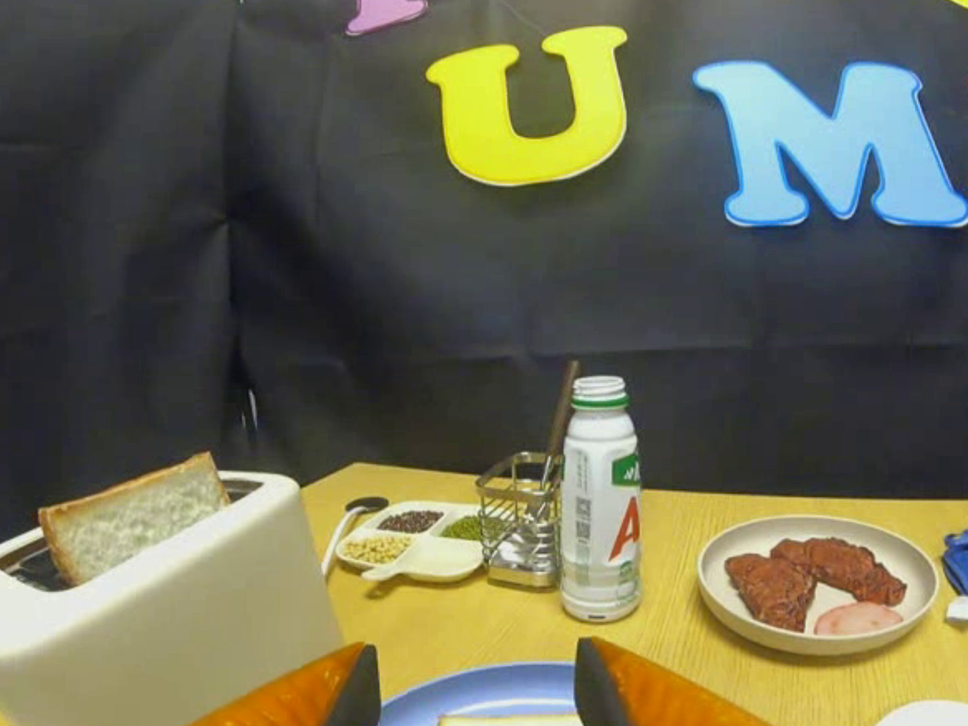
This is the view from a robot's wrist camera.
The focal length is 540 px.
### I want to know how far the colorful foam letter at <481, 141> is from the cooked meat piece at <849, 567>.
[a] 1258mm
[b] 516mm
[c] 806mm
c

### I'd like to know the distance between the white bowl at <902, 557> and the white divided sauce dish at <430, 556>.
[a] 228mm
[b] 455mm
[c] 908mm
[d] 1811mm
b

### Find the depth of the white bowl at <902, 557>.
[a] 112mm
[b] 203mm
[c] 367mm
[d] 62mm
c

